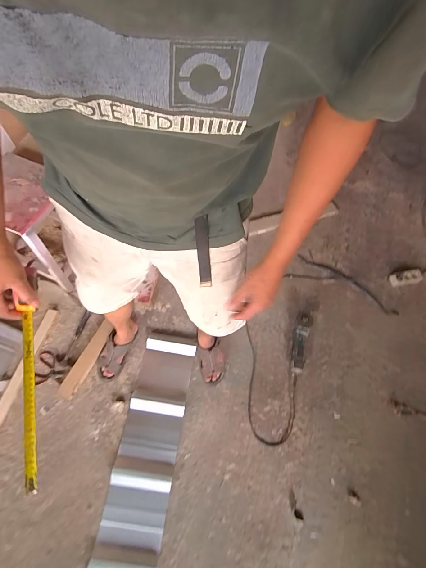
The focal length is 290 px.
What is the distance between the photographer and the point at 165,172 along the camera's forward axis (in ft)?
1.010

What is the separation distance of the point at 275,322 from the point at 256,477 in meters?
0.648

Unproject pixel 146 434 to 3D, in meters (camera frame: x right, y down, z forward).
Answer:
(-0.269, 0.610, 1.189)

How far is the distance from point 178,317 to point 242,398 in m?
0.468

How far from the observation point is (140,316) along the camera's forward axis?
4.588 ft

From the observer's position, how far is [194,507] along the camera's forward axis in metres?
1.091

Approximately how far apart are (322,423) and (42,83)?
140.1 centimetres

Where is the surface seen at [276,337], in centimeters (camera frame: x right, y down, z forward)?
(30.5, 25.7, 140.4)

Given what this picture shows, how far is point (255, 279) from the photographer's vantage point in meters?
0.541

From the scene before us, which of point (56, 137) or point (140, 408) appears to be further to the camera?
point (140, 408)

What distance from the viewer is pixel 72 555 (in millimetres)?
1023

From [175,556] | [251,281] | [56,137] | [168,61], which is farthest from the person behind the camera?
[175,556]

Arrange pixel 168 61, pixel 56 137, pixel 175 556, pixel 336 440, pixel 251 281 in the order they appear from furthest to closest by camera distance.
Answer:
pixel 336 440 → pixel 175 556 → pixel 251 281 → pixel 56 137 → pixel 168 61

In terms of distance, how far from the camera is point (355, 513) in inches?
43.92

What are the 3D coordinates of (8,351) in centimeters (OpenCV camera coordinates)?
(-89.2, 29.5, 127.9)

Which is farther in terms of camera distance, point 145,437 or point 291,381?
point 291,381

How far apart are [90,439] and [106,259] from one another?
0.918m

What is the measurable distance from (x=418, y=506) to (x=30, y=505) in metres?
1.479

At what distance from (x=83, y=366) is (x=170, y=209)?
1111mm

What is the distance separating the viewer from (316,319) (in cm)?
145.7

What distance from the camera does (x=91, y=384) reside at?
1.261m

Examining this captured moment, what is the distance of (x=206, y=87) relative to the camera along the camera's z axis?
20.3 centimetres

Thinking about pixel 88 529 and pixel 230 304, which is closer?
pixel 230 304
